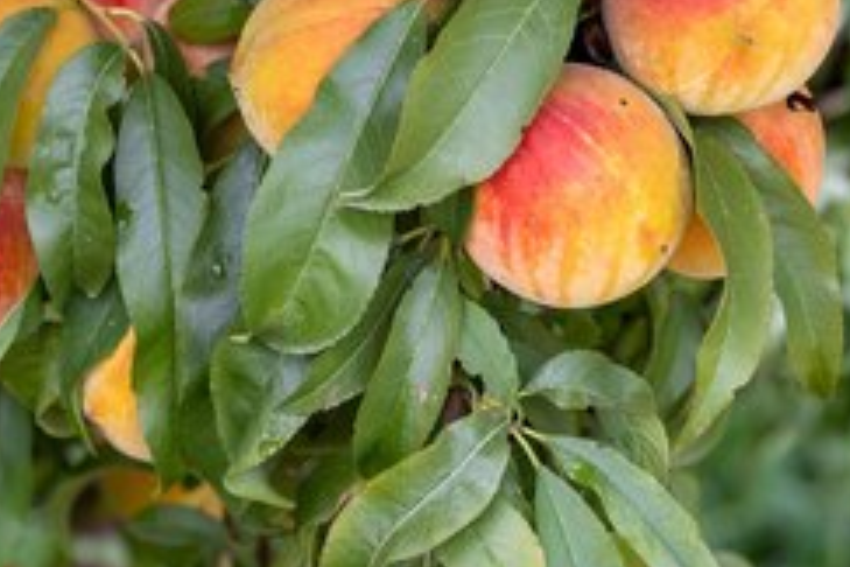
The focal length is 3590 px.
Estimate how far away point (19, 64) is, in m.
1.10
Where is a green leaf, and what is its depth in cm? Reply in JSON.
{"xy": [309, 194], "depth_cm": 100.0}
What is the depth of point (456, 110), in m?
0.99
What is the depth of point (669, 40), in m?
1.03
